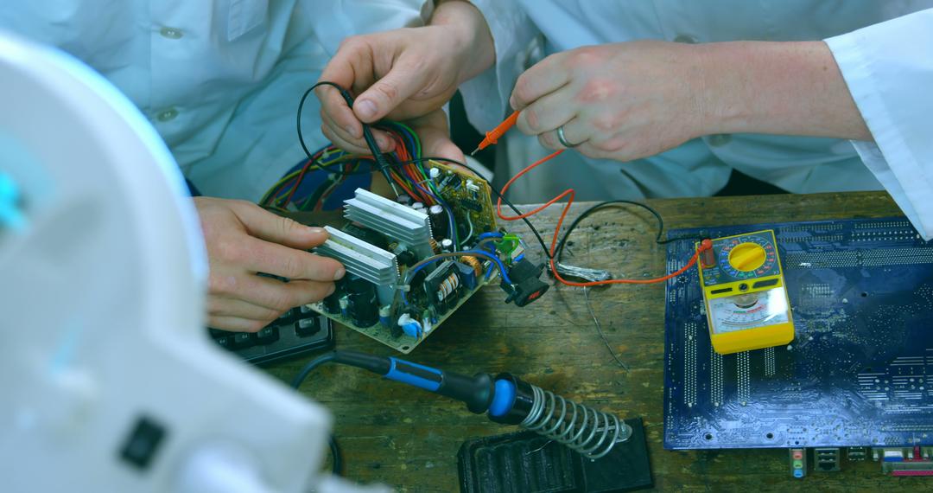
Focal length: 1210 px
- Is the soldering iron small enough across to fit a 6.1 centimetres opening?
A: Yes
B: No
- A: Yes
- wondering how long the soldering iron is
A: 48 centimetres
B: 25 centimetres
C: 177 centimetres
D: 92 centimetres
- B: 25 centimetres
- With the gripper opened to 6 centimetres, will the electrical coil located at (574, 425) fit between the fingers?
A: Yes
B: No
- A: Yes
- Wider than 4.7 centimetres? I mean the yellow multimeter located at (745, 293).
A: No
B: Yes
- B: Yes
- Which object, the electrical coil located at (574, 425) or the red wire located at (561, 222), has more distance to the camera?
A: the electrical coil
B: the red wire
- B: the red wire
